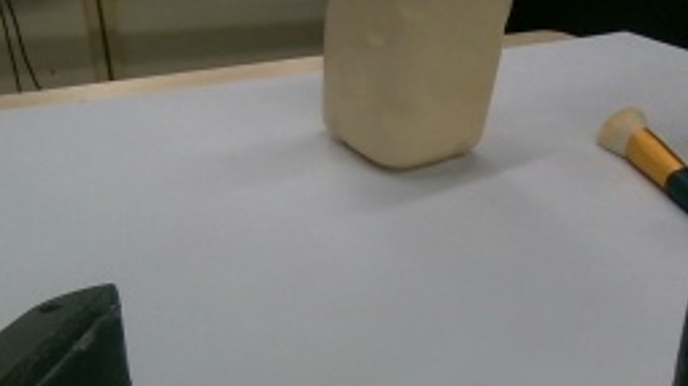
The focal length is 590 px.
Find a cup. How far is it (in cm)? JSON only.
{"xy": [416, 52], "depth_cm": 29.3}
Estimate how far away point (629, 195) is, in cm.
33.9
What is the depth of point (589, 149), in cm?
38.7
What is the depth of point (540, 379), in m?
0.215
